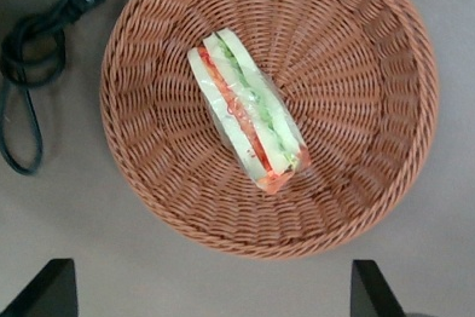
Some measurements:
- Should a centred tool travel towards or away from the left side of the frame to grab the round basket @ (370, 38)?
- Away from
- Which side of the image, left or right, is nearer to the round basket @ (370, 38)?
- Right
